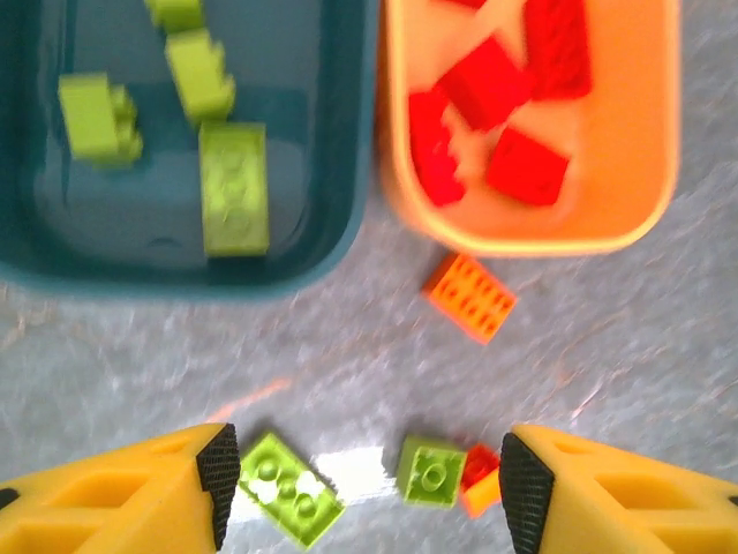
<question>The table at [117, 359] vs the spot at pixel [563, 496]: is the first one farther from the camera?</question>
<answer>Yep</answer>
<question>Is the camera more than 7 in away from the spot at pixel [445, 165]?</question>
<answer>Yep</answer>
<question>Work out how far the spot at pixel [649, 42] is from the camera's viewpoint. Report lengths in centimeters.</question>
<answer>25.4 cm</answer>
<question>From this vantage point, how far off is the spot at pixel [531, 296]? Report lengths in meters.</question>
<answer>0.300 m</answer>
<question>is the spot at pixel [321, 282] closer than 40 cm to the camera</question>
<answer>Yep</answer>
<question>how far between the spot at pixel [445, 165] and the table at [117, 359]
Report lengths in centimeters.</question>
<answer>20.1 cm</answer>
